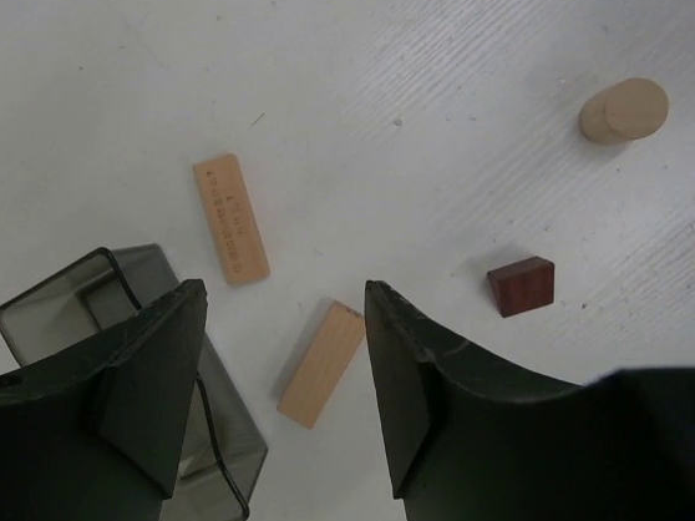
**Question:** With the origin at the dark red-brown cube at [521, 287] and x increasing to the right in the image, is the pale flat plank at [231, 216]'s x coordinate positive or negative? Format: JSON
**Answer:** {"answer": "negative"}

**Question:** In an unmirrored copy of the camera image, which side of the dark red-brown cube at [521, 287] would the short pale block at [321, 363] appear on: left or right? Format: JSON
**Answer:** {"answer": "left"}

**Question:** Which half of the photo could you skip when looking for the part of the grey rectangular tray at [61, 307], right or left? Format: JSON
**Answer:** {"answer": "right"}

